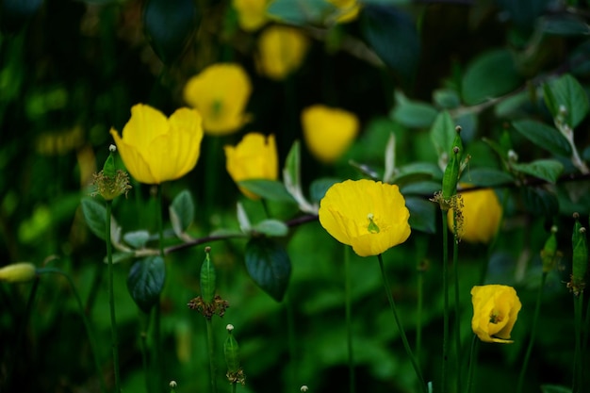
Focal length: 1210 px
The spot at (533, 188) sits 75 cm from the camera.
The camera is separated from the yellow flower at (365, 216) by 67 cm.
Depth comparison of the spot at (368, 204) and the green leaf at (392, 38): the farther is the green leaf at (392, 38).
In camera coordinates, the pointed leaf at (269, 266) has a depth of 74 cm.
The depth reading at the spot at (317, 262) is 102 cm.
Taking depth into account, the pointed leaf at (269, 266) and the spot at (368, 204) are 10 cm apart.
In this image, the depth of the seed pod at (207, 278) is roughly 65 cm.
